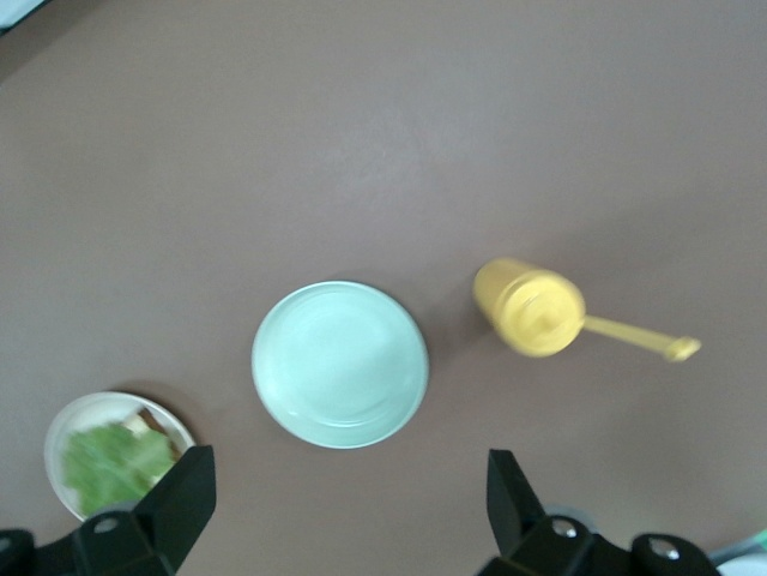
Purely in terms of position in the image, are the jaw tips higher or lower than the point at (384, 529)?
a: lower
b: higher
b: higher
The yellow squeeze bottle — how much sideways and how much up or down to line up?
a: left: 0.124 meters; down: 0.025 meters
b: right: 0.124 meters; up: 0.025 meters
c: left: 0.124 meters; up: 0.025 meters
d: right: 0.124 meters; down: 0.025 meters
b: right: 0.124 meters; up: 0.025 meters
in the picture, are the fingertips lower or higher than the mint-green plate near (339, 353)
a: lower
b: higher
a: lower
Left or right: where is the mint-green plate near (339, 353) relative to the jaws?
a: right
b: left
b: left
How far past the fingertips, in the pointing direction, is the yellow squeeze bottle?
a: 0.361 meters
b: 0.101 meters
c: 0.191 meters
c: 0.191 meters
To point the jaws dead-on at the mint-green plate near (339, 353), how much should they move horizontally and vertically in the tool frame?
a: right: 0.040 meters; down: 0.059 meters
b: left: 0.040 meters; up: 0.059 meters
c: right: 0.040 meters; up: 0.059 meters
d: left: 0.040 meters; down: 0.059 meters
d: left: 0.040 meters; down: 0.059 meters
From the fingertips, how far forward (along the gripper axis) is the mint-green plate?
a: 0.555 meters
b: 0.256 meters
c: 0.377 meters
c: 0.377 meters
